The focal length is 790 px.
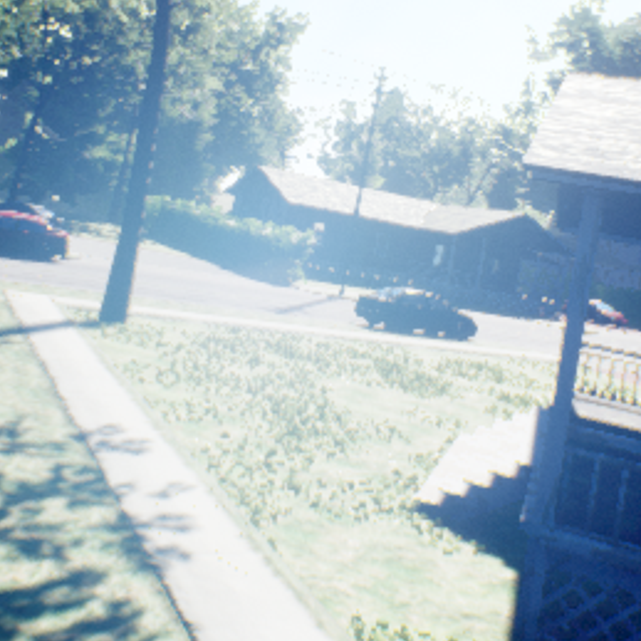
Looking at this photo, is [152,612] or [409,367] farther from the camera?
[409,367]

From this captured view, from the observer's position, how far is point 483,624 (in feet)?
27.8

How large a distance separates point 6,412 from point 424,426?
787cm

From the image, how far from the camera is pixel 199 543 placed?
8833 millimetres

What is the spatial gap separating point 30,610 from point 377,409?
10.6 metres

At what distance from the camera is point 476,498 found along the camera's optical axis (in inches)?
440

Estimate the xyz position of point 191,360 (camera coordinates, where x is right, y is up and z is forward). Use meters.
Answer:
(-2.82, -0.70, 18.21)

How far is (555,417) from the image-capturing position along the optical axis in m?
8.01

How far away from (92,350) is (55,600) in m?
10.2

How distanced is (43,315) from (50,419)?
28.1 feet

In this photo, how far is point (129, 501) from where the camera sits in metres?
9.58

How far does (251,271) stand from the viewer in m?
45.4

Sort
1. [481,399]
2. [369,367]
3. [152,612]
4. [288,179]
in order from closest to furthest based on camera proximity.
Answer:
[152,612] → [481,399] → [369,367] → [288,179]

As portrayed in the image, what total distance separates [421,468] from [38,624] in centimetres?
755

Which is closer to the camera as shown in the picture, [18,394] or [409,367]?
[18,394]

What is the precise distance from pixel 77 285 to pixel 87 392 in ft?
46.0

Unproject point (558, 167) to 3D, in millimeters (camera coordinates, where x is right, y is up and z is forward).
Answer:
(2248, 1472, 7258)

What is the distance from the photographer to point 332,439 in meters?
13.9

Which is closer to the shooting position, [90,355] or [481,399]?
[90,355]

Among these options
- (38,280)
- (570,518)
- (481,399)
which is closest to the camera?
(570,518)

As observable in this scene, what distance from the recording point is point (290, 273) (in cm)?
4359

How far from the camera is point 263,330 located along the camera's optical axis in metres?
24.6

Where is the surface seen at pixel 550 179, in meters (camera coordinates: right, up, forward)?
(2.20, 1.37, 7.35)
